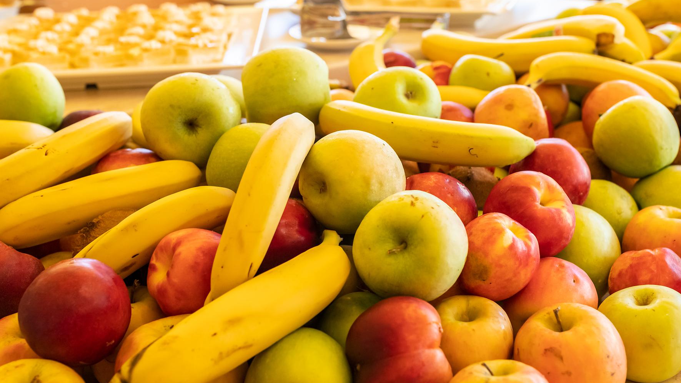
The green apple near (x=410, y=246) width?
Approx. 0.074 meters
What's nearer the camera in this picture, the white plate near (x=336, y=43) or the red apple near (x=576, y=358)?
The red apple
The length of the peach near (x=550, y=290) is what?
Approx. 0.064 meters
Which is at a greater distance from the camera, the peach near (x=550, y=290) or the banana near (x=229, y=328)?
The peach
